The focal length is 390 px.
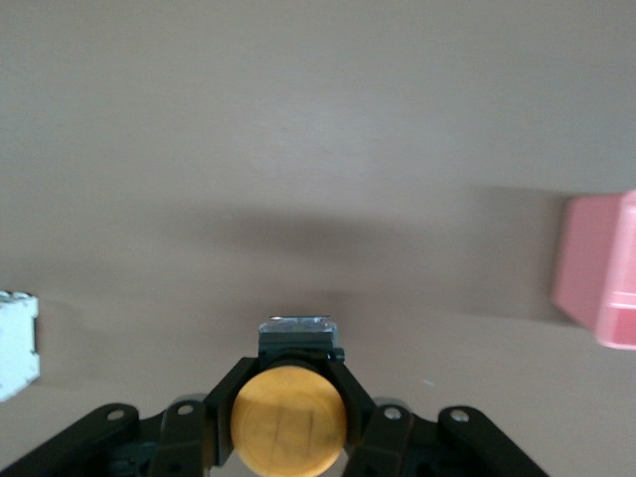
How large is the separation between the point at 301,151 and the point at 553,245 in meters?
0.225

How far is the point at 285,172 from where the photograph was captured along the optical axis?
314 mm

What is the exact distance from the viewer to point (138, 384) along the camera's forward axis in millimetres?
341

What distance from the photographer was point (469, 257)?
32.4 cm

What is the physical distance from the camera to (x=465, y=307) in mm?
330

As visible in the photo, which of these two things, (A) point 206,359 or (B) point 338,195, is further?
(A) point 206,359

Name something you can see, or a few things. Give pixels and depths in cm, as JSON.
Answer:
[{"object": "yellow cap", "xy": [289, 420], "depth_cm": 12.0}]

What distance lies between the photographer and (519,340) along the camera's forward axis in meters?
0.334

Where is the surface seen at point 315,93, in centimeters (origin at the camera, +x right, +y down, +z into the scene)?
(-0.4, -11.6, 30.5)

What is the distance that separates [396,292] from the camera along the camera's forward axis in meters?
0.328

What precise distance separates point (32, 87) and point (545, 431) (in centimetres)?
52.8

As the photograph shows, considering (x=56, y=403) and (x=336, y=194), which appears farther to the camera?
(x=56, y=403)

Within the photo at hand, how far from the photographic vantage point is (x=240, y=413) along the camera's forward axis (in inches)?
4.66

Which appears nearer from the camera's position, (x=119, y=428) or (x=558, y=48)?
(x=119, y=428)

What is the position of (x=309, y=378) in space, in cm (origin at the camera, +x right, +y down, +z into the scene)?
(-0.4, 4.6, 12.7)

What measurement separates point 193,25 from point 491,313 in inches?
13.39

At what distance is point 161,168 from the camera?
0.314 m

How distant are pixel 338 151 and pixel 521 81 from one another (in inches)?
6.10
